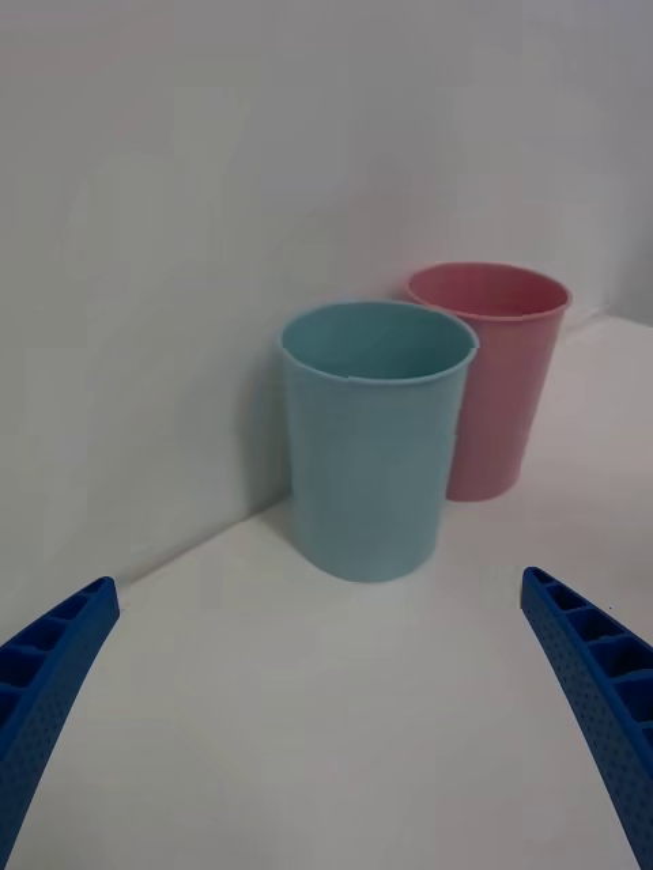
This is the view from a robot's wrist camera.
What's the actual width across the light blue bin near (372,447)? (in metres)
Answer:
Approx. 0.150 metres
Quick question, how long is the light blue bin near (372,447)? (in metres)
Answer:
Approx. 0.265 metres
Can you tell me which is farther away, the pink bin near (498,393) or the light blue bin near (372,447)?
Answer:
The pink bin
